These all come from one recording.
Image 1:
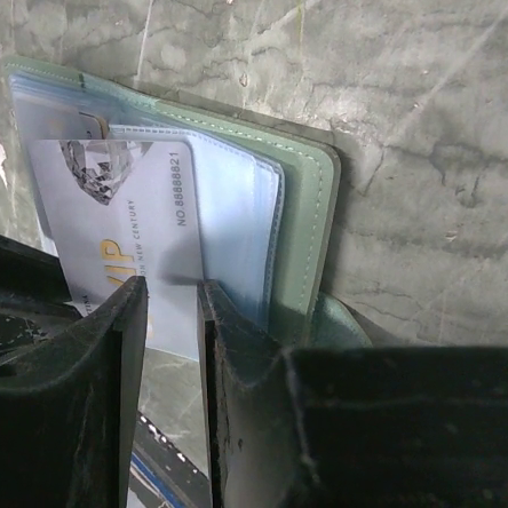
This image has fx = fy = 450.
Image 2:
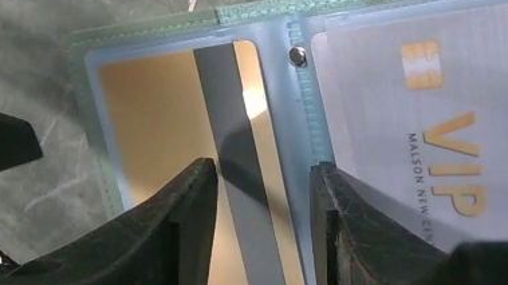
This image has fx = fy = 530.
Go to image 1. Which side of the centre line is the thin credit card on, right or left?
left

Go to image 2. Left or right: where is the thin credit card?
right

